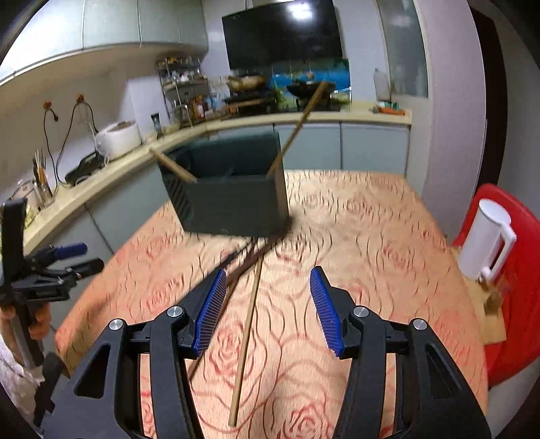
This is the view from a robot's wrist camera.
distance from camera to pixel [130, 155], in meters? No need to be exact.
0.88 m
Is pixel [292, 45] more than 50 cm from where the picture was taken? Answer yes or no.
yes
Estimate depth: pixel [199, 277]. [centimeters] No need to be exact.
30 cm
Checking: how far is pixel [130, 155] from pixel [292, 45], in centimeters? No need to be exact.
128 cm
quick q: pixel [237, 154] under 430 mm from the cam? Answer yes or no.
yes
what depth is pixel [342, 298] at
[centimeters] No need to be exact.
9 cm
